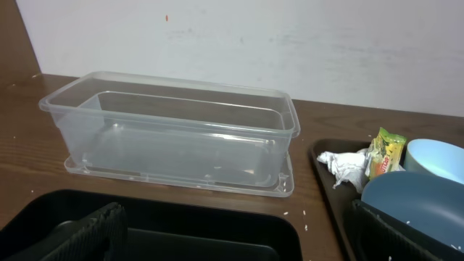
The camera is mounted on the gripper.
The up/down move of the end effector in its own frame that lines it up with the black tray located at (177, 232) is 0.143 m down.
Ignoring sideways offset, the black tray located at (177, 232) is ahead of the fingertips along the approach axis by 0.113 m.
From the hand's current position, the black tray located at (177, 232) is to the left.
